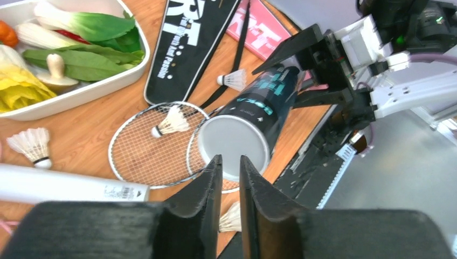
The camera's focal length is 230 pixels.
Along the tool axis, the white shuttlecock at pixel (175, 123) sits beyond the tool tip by 26 cm.
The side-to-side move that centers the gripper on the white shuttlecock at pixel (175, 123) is 13 cm left.
